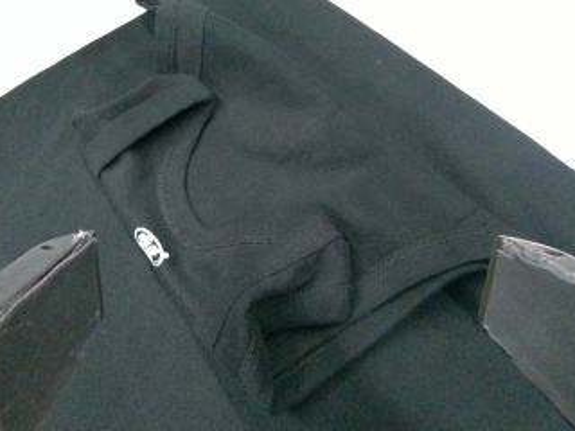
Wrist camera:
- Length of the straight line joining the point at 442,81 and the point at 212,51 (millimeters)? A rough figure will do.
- Approx. 132 mm
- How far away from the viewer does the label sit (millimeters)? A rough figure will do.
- Approx. 198 mm
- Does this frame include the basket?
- No
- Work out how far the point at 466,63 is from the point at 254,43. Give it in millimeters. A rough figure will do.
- Approx. 131 mm
